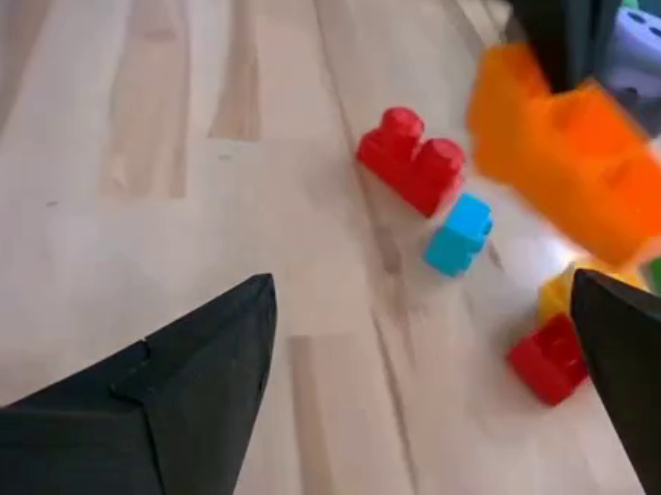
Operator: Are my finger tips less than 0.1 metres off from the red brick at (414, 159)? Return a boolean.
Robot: false
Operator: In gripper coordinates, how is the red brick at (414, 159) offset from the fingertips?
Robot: right 0.006 metres, then down 0.021 metres, then forward 0.202 metres
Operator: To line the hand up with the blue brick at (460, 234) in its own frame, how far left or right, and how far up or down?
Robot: right 0.027 metres, then down 0.046 metres
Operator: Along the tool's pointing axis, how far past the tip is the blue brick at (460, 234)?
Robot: 0.145 metres
